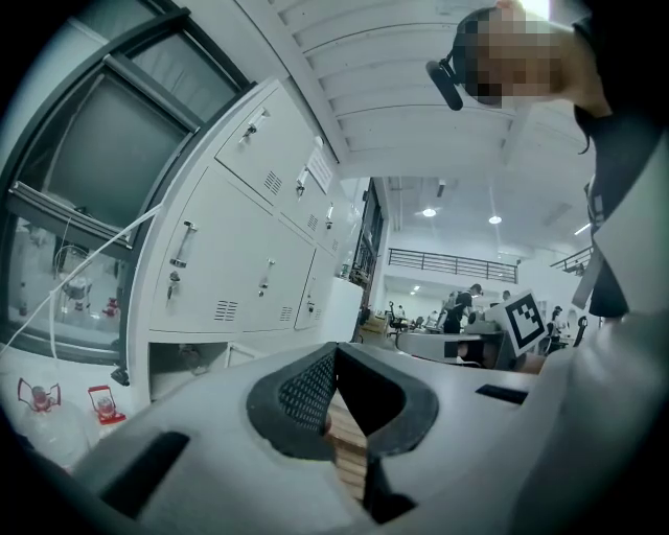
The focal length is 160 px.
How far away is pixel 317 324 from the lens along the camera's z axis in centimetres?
93.2

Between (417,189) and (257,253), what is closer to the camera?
(257,253)

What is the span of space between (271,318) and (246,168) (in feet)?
1.780

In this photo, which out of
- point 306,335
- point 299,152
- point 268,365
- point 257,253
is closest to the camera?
point 268,365

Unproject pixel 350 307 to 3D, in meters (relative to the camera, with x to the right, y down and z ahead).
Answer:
(0.137, 0.351, 1.239)

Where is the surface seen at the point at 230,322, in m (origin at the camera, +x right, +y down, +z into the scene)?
(-0.323, 0.182, 0.426)

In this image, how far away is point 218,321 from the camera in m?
0.391

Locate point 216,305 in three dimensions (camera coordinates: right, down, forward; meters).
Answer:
(-0.335, 0.119, 0.384)

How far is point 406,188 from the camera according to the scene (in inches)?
173.68

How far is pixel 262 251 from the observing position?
0.519 meters

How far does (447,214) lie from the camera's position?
162.06 inches

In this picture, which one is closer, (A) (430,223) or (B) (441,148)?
(B) (441,148)

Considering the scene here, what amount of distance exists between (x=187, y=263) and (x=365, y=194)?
318.4 centimetres

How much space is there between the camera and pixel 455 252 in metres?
4.331

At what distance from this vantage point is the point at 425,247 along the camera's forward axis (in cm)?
472.0

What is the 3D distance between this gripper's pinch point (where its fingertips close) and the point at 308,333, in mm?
838

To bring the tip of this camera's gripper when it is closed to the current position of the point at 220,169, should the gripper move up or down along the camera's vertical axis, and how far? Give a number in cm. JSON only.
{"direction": "up", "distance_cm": 30.8}

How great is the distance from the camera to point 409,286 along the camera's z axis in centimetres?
495.5

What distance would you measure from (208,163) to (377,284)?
476.6 centimetres

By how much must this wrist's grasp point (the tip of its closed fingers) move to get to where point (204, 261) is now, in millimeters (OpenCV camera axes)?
(-344, -60, 233)

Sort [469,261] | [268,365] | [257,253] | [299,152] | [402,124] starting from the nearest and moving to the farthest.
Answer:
[268,365]
[257,253]
[299,152]
[402,124]
[469,261]

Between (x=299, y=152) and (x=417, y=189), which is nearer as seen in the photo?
(x=299, y=152)

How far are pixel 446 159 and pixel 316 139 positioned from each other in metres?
1.599

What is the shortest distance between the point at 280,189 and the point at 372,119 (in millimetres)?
1653

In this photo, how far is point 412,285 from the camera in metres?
4.888

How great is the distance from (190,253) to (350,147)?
2181 mm

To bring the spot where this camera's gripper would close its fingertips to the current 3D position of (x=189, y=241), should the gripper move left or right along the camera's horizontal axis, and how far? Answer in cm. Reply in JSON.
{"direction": "left", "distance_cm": 35.7}
